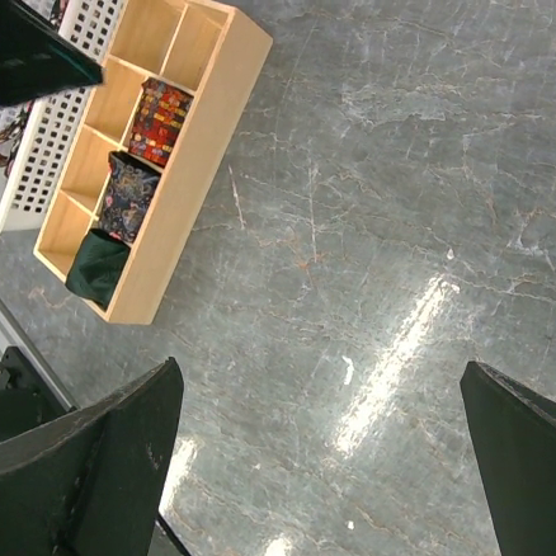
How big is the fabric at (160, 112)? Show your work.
Real span ≈ 6.8 cm
Endpoints: (143, 158), (170, 86)
Apparent span = √((170 - 143)² + (158 - 86)²) = 77 px
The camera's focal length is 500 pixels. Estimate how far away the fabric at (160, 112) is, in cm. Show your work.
Depth = focal length · real span / apparent span = 500 · 6.8 / 77 = 44.2 cm
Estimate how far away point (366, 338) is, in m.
0.398
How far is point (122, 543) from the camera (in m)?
0.105
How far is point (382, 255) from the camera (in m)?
0.396
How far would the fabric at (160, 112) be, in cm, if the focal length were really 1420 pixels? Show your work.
Depth = focal length · real span / apparent span = 1420 · 6.8 / 77 = 125.4 cm
